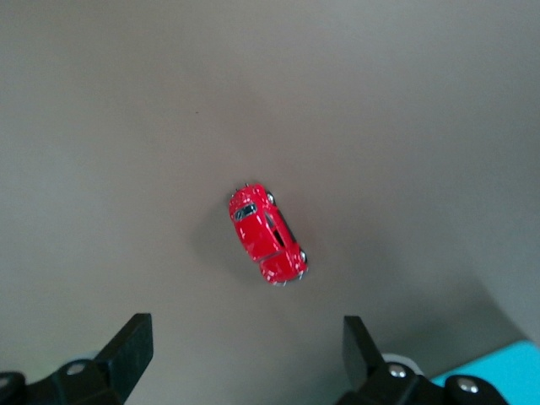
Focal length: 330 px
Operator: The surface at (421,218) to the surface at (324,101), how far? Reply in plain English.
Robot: It comes to 13.3 cm.
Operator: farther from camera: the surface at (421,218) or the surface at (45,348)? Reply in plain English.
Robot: It would be the surface at (45,348).
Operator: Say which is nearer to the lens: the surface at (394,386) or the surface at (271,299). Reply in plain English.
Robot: The closer one is the surface at (394,386).
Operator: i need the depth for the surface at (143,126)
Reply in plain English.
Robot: It's 31.1 cm away.
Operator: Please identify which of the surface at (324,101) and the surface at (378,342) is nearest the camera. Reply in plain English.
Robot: The surface at (324,101) is nearer.
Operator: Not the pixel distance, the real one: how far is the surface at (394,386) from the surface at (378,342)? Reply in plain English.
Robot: My estimate is 24.8 cm.
